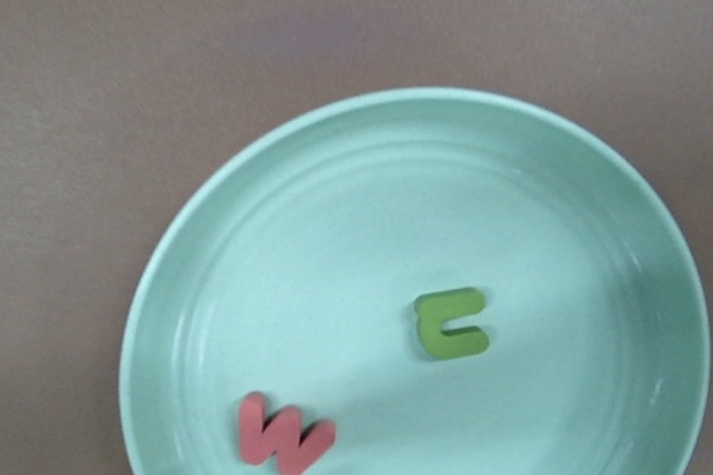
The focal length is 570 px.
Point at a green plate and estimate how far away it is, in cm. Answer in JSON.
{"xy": [595, 216], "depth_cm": 19.7}
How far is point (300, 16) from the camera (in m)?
0.185
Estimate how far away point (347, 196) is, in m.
0.195
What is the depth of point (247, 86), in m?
0.188
